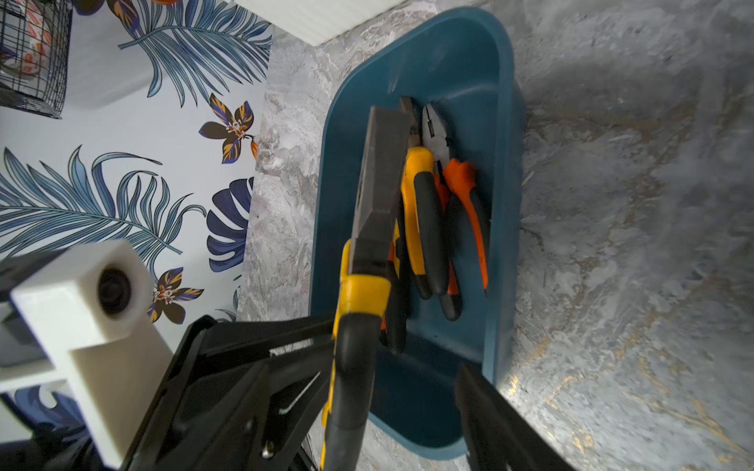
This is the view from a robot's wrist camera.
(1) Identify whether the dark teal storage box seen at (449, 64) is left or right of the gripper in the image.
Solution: right
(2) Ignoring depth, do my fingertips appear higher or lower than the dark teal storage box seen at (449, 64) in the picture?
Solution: lower
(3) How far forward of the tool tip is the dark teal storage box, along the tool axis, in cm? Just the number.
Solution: 16.0
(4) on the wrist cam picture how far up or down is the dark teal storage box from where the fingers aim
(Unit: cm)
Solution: 10.3 up
